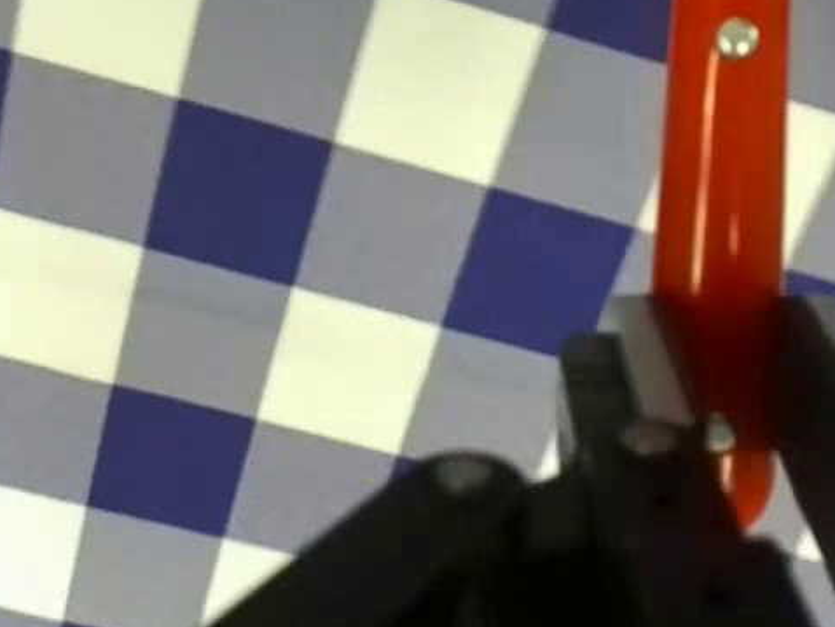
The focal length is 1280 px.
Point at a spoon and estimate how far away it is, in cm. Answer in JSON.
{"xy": [731, 82], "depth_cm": 15.9}
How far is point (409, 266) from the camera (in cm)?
34.2
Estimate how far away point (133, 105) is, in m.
0.324
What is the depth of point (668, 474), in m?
0.123
